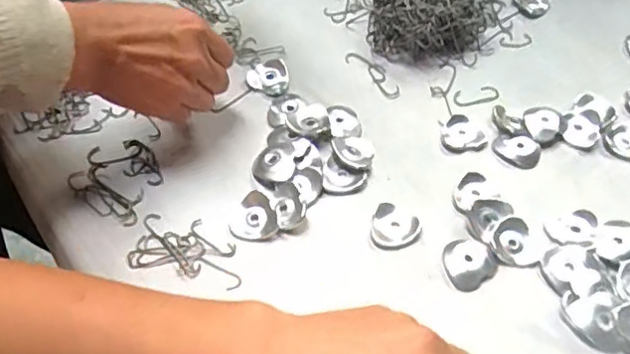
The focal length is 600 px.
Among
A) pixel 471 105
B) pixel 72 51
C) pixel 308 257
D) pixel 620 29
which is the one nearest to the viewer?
pixel 72 51

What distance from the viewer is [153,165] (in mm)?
464

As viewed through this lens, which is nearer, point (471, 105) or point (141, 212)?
point (141, 212)

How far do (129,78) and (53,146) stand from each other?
12.4 cm

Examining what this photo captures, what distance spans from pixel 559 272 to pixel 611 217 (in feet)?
0.220

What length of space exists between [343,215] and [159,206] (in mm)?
134

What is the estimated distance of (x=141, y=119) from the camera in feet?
1.613

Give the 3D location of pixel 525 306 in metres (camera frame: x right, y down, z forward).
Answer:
(0.138, 0.085, 0.396)

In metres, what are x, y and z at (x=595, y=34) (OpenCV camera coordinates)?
(0.265, -0.134, 0.570)

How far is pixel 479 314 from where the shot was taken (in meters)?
0.395

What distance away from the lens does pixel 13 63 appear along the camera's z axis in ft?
1.092

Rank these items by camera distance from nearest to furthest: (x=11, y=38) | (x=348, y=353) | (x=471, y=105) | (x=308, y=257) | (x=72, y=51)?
(x=348, y=353) < (x=11, y=38) < (x=72, y=51) < (x=308, y=257) < (x=471, y=105)

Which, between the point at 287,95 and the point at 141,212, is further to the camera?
the point at 287,95

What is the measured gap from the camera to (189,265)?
1.349 feet

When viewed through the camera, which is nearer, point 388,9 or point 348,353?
point 348,353

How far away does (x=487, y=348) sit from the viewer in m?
0.381

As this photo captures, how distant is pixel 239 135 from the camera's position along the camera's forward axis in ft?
1.580

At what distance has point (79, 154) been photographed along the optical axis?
46.5 cm

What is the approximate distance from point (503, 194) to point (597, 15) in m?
0.258

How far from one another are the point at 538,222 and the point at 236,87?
0.263 meters

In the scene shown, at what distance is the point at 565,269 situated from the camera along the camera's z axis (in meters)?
0.409

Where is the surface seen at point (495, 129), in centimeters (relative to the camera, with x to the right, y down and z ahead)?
(14.6, -3.8, 48.9)
